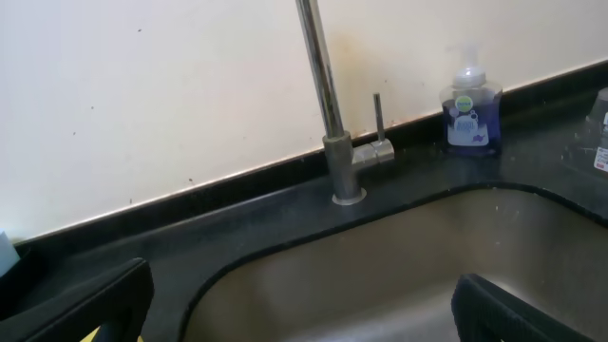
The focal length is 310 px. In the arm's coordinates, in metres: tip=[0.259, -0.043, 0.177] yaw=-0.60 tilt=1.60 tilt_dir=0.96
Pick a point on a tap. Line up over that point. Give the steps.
Tap: pixel (323, 85)
Going straight down, the gripper lands: below the picture
Offset right in the picture ~ 0.018 m
Offset up in the picture ~ 0.303 m
Picture right, in the arm's axes = (cos(yaw), sin(yaw)) = (cos(-0.60), sin(-0.60)) = (0.825, -0.565)
Picture up, in the arm's axes = (-sin(yaw), cos(yaw)) = (0.565, 0.825)
Move = offset right * picture right + offset up * picture up = 0.018 * (0.825, -0.565) + 0.303 * (0.565, 0.825) = (0.186, 0.240) m
Target = tip + move = (0.259, -0.043) + (0.186, 0.240) = (0.445, 0.197) m
Length of the move = sqrt(0.186**2 + 0.240**2) = 0.304 m
Lined up before moving (within 0.02 m)? 0.304 >= 0.02, so no
